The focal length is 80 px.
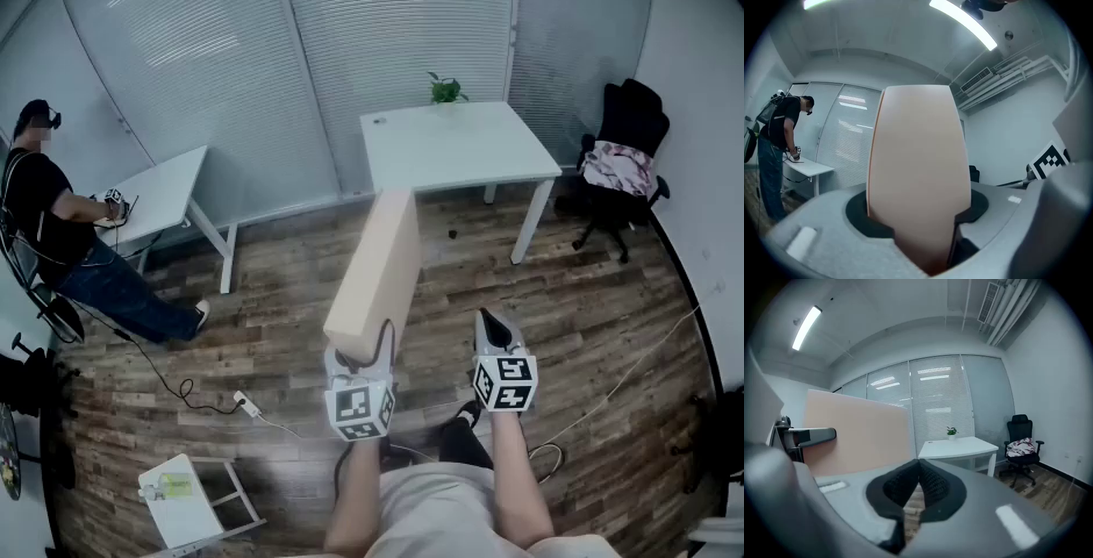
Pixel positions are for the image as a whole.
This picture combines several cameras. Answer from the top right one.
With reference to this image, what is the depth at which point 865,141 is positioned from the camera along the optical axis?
4.129 ft

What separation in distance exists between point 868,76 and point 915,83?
3.828ft

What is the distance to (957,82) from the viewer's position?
2153mm

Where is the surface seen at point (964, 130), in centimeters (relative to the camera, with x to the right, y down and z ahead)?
(144.0, -24.7, 237.5)

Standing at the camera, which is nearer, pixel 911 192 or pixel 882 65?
pixel 911 192

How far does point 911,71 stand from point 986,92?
7.450 ft

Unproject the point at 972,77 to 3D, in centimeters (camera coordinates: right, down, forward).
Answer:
(169.0, -191.5, 193.6)

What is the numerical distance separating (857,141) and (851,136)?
0.134 metres

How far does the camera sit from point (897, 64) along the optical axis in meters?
1.858

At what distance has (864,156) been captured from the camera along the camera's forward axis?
120.5 cm

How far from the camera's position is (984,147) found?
190.9cm

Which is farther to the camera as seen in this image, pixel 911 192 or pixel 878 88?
pixel 878 88

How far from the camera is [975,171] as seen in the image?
5.421 ft

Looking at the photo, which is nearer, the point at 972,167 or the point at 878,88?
the point at 878,88

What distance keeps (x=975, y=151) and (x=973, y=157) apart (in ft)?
0.663

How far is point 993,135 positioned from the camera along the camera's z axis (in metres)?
1.775

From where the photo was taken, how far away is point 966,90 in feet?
6.349
